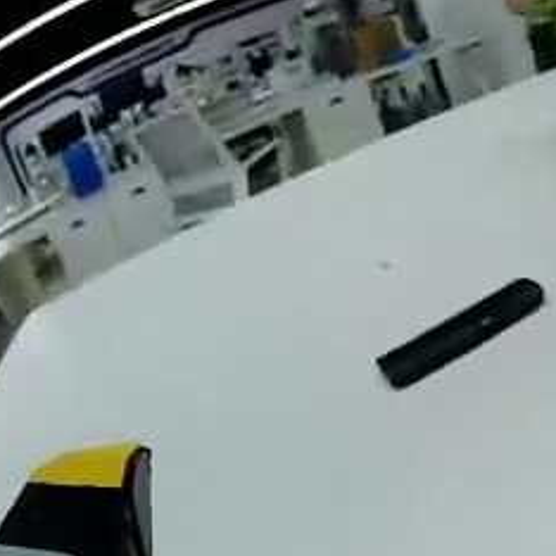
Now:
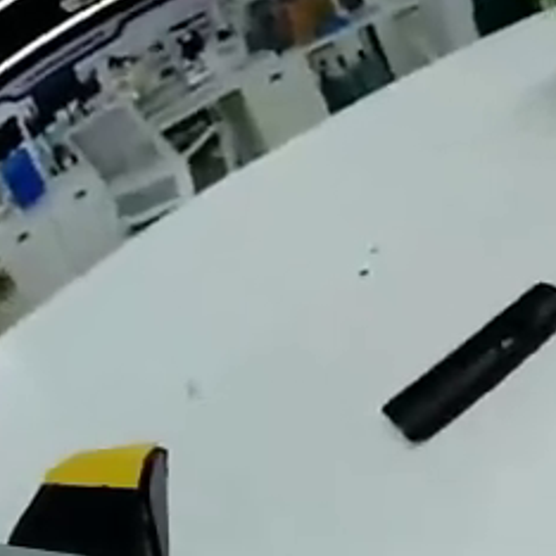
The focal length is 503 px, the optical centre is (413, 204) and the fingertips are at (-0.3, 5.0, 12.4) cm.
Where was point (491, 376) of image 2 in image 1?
[468, 344]
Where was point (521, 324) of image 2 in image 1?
[499, 308]
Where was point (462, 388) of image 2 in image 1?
[443, 351]
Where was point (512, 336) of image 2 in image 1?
[490, 316]
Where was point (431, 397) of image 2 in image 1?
[416, 357]
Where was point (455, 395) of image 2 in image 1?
[436, 356]
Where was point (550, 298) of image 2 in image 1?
[525, 289]
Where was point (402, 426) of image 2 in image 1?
[390, 375]
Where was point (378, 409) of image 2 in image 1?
[373, 363]
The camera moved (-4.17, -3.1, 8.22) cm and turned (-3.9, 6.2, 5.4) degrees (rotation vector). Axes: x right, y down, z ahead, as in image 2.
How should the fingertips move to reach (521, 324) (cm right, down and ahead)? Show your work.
In image 1: (499, 308)
Lens distortion: small
Without the rotation = (499, 308) rotated by (3.9, -6.2, -5.4) degrees = (451, 266)
Shift in x = 451 - 521 = -70 px
Pixels from centre = 451 - 413 = 38 px
Depth = (focal length · move right - pixels from centre · move ahead) / shift = (503 · (-4.17) - 38 · 8.22) / (-70) = (-2097.51 - 312.36) / (-70) = -2409.87 / (-70) = 34.4 cm
Right of the camera ≈ 7.7 cm
Down from the camera ≈ 8.5 cm
From the fingertips = (right, down, depth) - fingertips = (7.7, 8.5, 34.4) - (-0.3, 5.0, 12.4) = (8.0, 3.5, 22.0) cm
Is that point where the fingertips would close? no
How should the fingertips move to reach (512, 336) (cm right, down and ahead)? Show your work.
In image 1: (490, 316)
Lens distortion: small
Without the rotation = (490, 316) rotated by (3.9, -6.2, -5.4) degrees = (443, 275)
Shift in x = 443 - 512 = -69 px
Pixels from centre = 443 - 413 = 30 px
Depth = (focal length · move right - pixels from centre · move ahead) / shift = (503 · (-4.17) - 30 · 8.22) / (-69) = (-2097.51 - 246.6) / (-69) = -2344.11 / (-69) = 34.0 cm
Right of the camera ≈ 7.0 cm
Down from the camera ≈ 9.3 cm
From the fingertips = (right, down, depth) - fingertips = (7.0, 9.3, 34.0) - (-0.3, 5.0, 12.4) = (7.3, 4.3, 21.6) cm
Is that point where the fingertips would close? no
